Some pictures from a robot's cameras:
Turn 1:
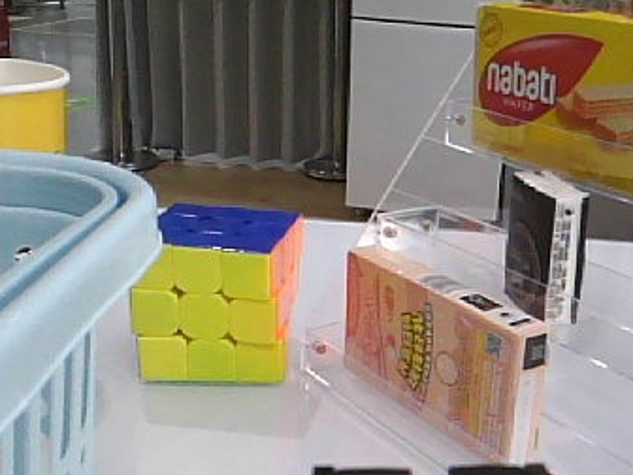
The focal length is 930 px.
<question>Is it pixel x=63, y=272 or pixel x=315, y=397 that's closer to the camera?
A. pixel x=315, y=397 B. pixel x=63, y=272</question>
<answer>B</answer>
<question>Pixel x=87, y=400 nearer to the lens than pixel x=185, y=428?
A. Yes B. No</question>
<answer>A</answer>
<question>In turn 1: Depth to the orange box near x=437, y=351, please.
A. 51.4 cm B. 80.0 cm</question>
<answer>A</answer>
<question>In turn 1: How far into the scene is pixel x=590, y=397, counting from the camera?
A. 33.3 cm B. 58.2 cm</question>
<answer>B</answer>
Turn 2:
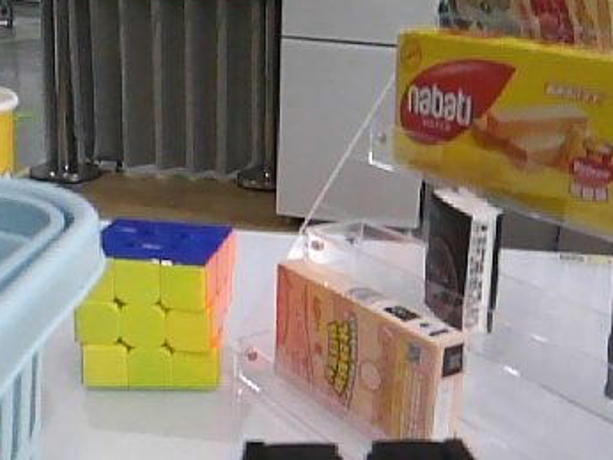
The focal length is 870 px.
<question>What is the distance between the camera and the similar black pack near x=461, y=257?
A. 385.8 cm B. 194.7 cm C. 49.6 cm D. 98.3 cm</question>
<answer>C</answer>
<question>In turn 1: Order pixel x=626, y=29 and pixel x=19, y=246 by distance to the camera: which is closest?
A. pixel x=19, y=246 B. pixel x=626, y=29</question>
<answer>A</answer>
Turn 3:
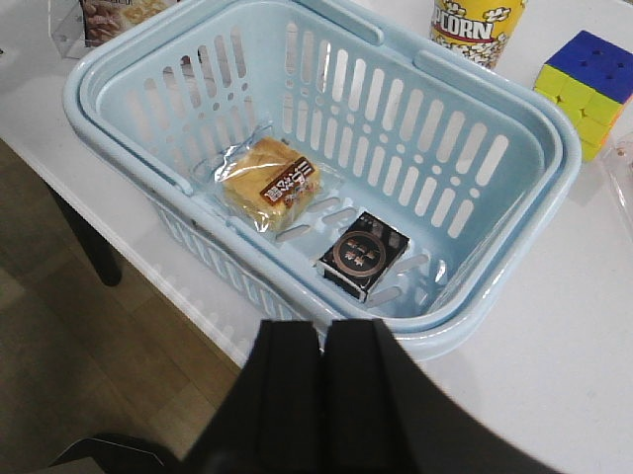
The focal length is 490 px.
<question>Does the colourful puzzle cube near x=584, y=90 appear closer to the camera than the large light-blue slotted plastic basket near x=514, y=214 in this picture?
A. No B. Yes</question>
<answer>A</answer>
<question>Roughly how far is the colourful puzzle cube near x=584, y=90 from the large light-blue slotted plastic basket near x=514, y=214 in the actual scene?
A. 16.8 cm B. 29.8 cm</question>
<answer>B</answer>
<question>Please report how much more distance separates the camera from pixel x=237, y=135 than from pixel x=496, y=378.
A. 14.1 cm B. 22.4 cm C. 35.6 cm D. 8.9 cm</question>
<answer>D</answer>
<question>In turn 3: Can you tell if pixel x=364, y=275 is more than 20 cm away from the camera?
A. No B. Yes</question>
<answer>B</answer>
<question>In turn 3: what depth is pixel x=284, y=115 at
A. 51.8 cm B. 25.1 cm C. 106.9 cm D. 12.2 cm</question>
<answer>A</answer>
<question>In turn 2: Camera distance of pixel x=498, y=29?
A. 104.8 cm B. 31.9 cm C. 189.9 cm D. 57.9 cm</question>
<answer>D</answer>
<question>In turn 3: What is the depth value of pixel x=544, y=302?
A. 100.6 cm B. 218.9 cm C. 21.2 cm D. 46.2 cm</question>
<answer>D</answer>
